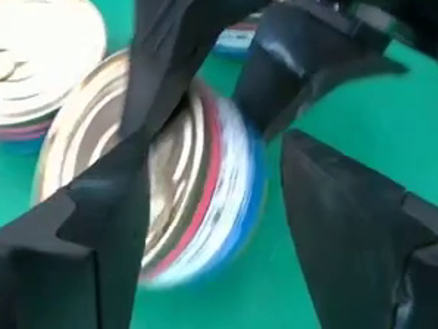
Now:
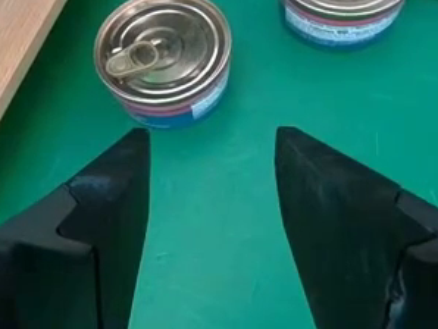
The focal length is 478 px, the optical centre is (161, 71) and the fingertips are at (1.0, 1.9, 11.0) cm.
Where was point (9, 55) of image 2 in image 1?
out of view
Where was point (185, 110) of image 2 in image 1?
[42, 133]
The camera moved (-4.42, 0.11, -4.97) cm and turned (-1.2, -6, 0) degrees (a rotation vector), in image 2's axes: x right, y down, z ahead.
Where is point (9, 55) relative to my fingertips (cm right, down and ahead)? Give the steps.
Same point in image 1: out of view, so can't triangulate
Depth by eye ≈ 30.4 cm
Right of the camera = (x - centre x) × depth / focal length = (9 - 161) × 30.4 / 478 = -9.7 cm
Down from the camera = (y - centre y) × depth / focal length = (55 - 71) × 30.4 / 478 = -1.0 cm
From the fingertips = (right, down, depth) - fingertips = (-9.7, -1.0, 30.4) - (1.0, 1.9, 11.0) = (-10.7, -2.9, 19.4) cm
Between the fingers? no
